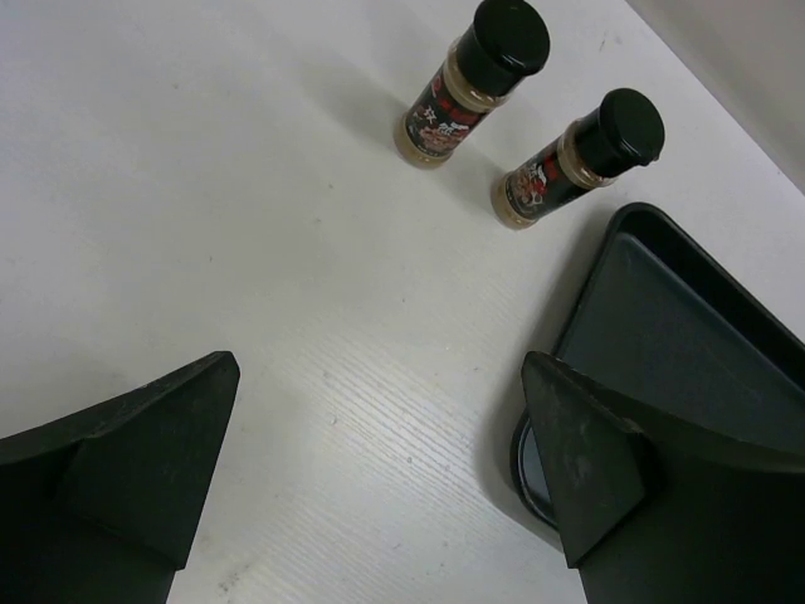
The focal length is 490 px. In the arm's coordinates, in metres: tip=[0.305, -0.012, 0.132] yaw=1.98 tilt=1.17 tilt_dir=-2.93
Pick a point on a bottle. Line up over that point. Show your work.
Bottle: at (505, 47)
Going straight down, the gripper lands at: (289, 393)
Error right in the picture ≈ 0.066 m
Error up in the picture ≈ 0.149 m
Picture right, in the arm's axes = (cos(yaw), sin(yaw)) = (cos(1.98), sin(1.98)) = (-0.398, 0.917)
Picture up, in the arm's axes = (-sin(yaw), cos(yaw)) = (-0.917, -0.398)
Move = error right × picture right + error up × picture up = 0.066 × (-0.398, 0.917) + 0.149 × (-0.917, -0.398) = (-0.163, 0.001) m
New position = tip + move = (0.305, -0.012) + (-0.163, 0.001) = (0.142, -0.011) m
Length of the move = √((-0.163)² + 0.001²) = 0.163 m
Lined up already (within 0.02 m)? 0.163 ≥ 0.02, so no
